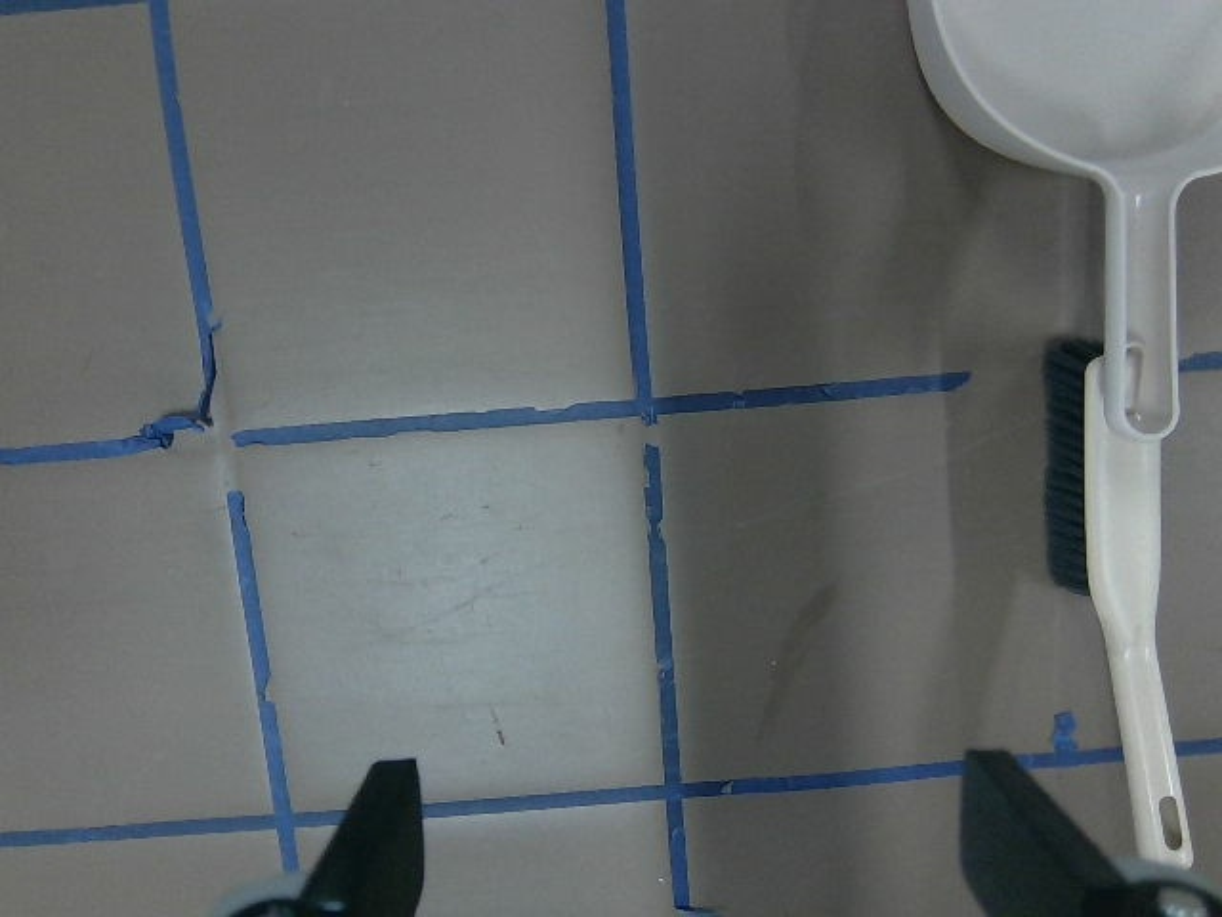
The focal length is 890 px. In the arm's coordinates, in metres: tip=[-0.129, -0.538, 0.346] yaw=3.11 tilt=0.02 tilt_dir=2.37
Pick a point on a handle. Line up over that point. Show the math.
Handle: at (1138, 287)
Where the gripper would land: (631, 482)
Offset right in the picture ≈ 0.242 m
Offset up in the picture ≈ 0.101 m
Picture right, in the arm's axes = (cos(yaw), sin(yaw)) = (cos(3.11), sin(3.11)) = (-1.000, 0.032)
Picture up, in the arm's axes = (-sin(yaw), cos(yaw)) = (-0.032, -1.000)
Move = offset right × picture right + offset up × picture up = 0.242 × (-1.000, 0.032) + 0.101 × (-0.032, -1.000) = (-0.245, -0.093) m
Goal = tip + move = (-0.129, -0.538) + (-0.245, -0.093) = (-0.374, -0.631) m
Length of the move = √((-0.245)² + (-0.093)²) = 0.262 m
Lined up already (within 0.02 m)? 0.262 ≥ 0.02, so no
